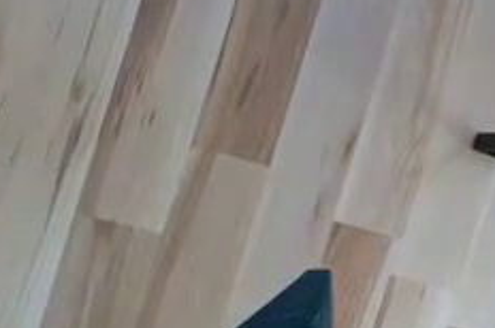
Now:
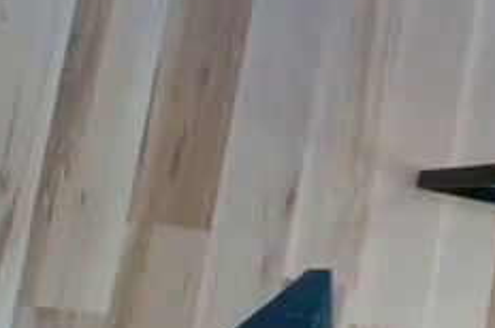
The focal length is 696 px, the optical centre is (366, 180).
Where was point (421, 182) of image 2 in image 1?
[477, 143]
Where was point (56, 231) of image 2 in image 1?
[123, 145]
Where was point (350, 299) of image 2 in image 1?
[395, 249]
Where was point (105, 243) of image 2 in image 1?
[168, 164]
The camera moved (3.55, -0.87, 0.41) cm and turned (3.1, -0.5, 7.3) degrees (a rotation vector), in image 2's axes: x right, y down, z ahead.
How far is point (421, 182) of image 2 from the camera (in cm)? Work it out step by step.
In image 1: (477, 143)
Lens distortion: small
Corrected for the turn = (477, 143) rotated by (-3.1, 0.5, -7.3) degrees = (480, 166)
Shift in x = 480 - 421 = 59 px
Pixels from centre = 480 - 366 = 114 px
Depth = (focal length * move right - pixels from centre * move ahead) / shift = (696 * 3.55 - 114 * 0.41) / 59 = (2470.8 - 46.74) / 59 = 2424.06 / 59 = 41.1 cm
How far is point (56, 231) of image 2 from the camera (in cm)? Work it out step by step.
In image 1: (123, 145)
Lens distortion: small
Corrected for the turn = (123, 145) rotated by (-3.1, 0.5, -7.3) degrees = (130, 213)
Shift in x = 130 - 56 = 74 px
Pixels from centre = 130 - 366 = -236 px
Depth = (focal length * move right - pixels from centre * move ahead) / shift = (696 * 3.55 - (-236) * 0.41) / 74 = (2470.8 - (-96.76)) / 74 = 2567.56 / 74 = 34.7 cm
